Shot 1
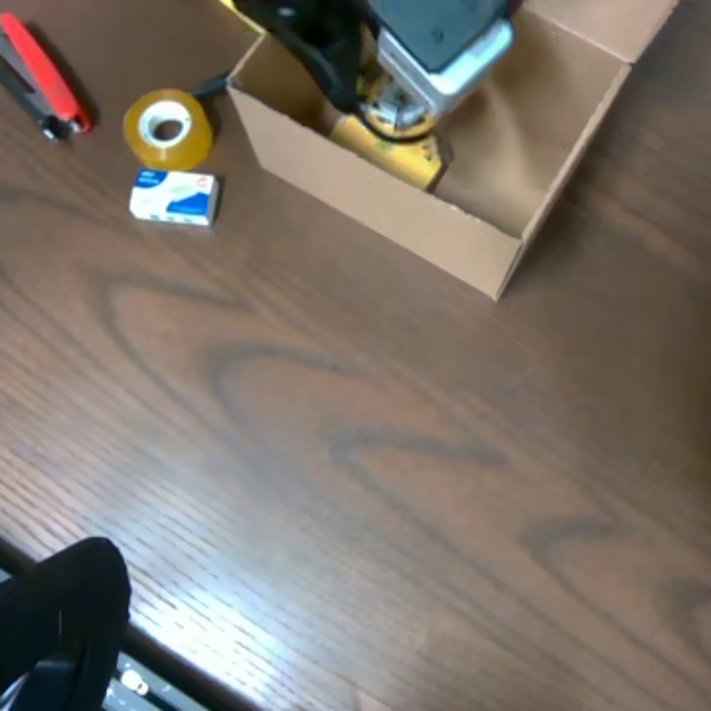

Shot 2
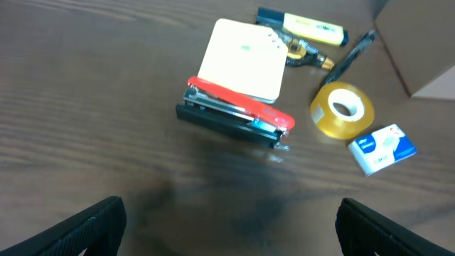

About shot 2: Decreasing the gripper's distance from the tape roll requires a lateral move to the right.
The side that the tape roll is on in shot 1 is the left.
